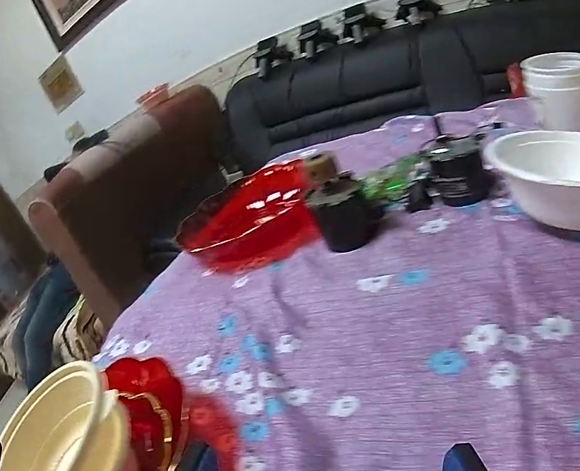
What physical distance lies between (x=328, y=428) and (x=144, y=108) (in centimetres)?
177.9

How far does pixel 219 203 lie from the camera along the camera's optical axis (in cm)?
61.7

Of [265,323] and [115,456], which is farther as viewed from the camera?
[265,323]

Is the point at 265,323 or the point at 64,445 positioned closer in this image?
the point at 64,445

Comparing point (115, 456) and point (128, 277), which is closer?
point (115, 456)

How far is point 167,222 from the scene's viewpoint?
1562mm

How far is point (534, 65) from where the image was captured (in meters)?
0.41

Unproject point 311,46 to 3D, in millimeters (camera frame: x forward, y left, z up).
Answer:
(1562, -65, 734)

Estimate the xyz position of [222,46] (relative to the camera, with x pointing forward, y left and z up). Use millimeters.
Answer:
(1829, 314, 872)

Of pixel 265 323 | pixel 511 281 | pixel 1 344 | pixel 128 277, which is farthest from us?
pixel 1 344

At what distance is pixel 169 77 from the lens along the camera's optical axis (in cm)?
201.5

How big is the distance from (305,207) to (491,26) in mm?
1194

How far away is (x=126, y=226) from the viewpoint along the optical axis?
1467mm

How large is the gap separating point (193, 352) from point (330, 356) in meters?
0.15

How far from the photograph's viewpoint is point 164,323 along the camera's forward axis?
0.45 m

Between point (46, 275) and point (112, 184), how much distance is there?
0.88m

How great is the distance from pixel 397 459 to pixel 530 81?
405 millimetres

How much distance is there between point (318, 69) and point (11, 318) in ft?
7.16

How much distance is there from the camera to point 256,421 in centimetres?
28.1

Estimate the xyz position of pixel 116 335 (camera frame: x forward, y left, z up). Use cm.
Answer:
(47.6, 20.7, -10.9)

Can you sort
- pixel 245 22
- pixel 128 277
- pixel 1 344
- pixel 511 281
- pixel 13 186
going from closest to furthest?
pixel 511 281 → pixel 128 277 → pixel 245 22 → pixel 1 344 → pixel 13 186

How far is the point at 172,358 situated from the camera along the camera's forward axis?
39.3 cm

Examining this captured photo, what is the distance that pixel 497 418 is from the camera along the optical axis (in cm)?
20.4
